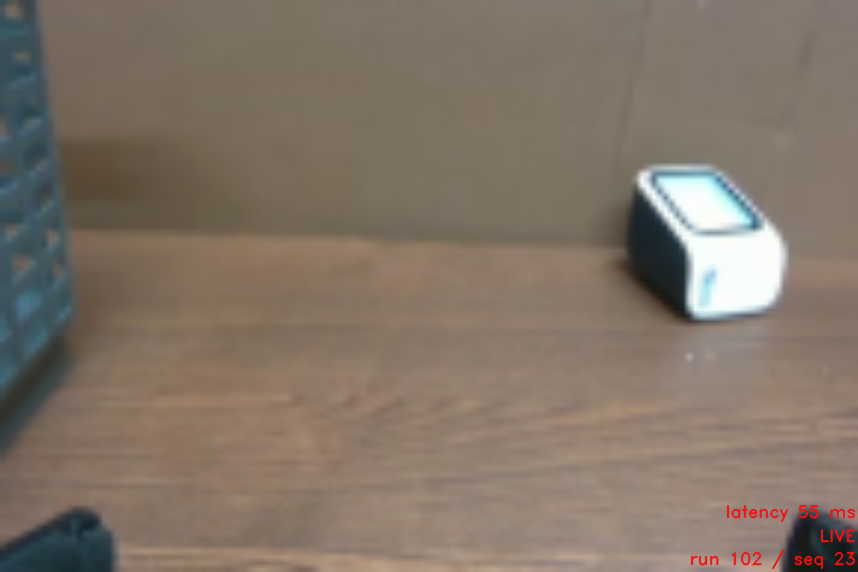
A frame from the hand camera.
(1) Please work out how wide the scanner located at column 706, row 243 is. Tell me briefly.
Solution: Roughly 4.8 inches.
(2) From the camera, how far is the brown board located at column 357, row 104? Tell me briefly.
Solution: Approximately 22.3 inches.
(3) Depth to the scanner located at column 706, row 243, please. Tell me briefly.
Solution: Around 18.9 inches.
